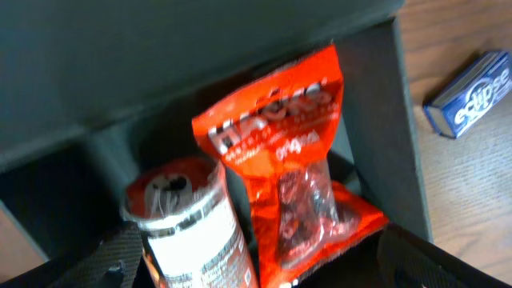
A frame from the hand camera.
In the left-right direction, how far is the red snack bag near (266, 130) from the fingers? Use m.

From here, 0.006 m right.

What distance is the red snack bag near (266, 130) from the camera at? Use m.

The red snack bag near (266, 130) sits about 0.160 m away.

